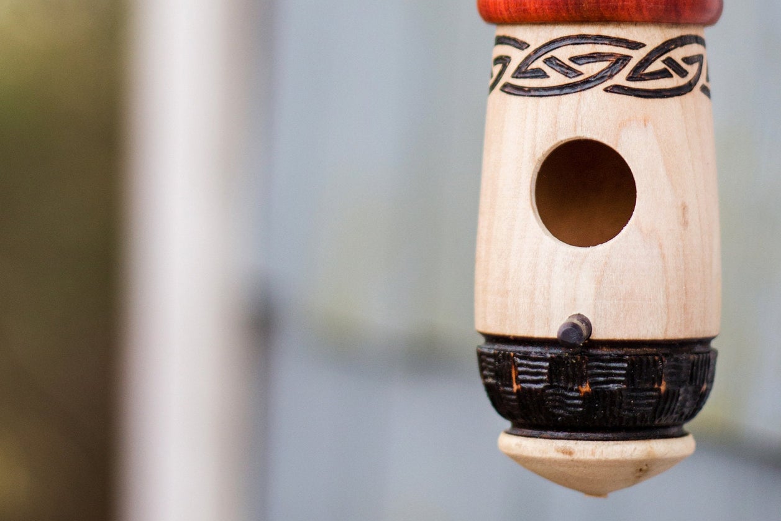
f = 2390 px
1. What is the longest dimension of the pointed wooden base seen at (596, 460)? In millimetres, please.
That's around 50 millimetres.
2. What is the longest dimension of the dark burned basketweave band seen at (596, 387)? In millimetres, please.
That's around 63 millimetres.
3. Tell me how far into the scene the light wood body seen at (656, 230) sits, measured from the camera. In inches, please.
The light wood body seen at (656, 230) sits about 26.2 inches away.
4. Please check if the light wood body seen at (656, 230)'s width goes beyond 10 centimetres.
no
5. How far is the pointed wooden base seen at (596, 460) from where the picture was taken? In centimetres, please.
Roughly 65.7 centimetres.
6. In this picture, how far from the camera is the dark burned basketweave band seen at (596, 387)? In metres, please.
Looks like 0.660 metres.
